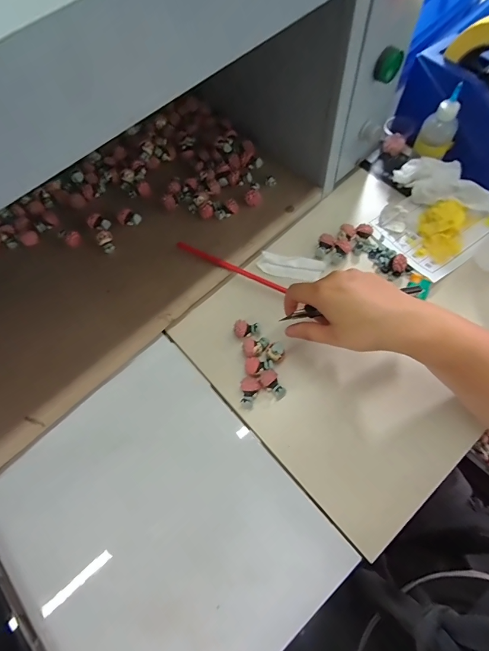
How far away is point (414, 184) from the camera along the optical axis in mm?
418

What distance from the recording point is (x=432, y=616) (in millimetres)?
241

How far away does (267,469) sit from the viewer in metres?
0.327

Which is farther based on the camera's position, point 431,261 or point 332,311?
point 431,261

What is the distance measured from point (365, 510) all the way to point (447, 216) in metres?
0.334

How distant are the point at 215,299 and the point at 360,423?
0.204m

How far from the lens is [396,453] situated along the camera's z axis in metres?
0.322

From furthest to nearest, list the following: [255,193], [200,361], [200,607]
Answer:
[255,193] > [200,361] > [200,607]

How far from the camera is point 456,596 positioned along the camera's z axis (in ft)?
1.098

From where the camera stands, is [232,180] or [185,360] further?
[232,180]

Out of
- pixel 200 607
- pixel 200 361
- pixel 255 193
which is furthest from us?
pixel 255 193

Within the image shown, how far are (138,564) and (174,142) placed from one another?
1.624ft

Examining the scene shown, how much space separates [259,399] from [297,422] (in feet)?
0.148

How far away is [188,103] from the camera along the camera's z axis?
492 mm

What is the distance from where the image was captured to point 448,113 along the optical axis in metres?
0.377

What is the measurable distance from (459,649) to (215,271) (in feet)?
1.232

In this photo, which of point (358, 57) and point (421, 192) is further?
point (421, 192)

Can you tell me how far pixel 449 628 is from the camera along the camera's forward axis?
0.780 feet

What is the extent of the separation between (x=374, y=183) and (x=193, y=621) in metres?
0.519

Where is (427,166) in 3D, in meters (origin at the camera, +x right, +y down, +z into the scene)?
(0.216, -0.188, 0.405)

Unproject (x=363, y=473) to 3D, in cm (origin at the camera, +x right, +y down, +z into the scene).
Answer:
(11.1, 13.9, 31.9)

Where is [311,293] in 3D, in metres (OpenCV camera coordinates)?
(0.059, -0.028, 0.303)

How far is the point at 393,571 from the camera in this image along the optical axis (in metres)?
0.387
